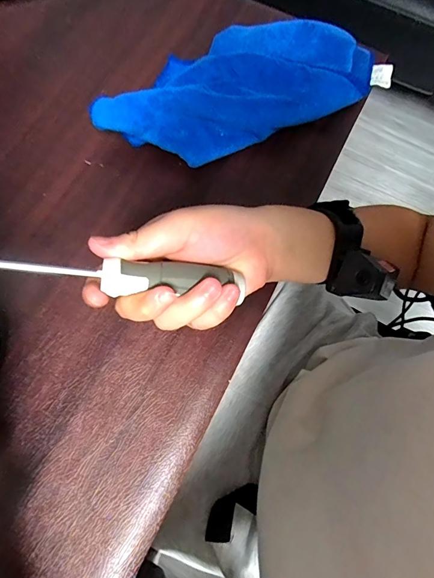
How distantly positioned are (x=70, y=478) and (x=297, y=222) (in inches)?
10.73

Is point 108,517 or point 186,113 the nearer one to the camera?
point 108,517

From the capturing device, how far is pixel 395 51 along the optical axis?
1.132 metres

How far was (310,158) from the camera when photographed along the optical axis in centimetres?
41.1

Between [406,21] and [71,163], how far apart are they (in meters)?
1.115

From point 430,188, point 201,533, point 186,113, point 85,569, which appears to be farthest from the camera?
point 430,188

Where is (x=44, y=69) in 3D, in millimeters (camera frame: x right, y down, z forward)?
(-203, -258, 434)

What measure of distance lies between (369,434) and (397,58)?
4.134 feet

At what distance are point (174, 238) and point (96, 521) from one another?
0.769 feet

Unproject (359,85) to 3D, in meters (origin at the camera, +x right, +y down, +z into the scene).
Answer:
(0.158, -0.225, 0.407)

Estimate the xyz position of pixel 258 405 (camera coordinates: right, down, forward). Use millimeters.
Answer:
(56, 158, 501)

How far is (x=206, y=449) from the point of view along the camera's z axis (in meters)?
0.488

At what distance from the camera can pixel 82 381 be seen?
32.3cm

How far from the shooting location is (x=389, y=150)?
1350 millimetres

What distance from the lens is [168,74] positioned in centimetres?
41.8

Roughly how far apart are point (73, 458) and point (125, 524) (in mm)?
67

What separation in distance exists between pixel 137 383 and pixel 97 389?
35 millimetres

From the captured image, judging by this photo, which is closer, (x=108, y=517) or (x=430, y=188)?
(x=108, y=517)

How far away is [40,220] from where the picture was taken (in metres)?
0.370

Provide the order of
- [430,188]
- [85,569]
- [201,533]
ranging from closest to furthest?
[85,569] < [201,533] < [430,188]

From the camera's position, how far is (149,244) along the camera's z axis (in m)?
0.216

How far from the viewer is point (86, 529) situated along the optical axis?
28.8cm

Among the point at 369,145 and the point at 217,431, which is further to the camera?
the point at 369,145
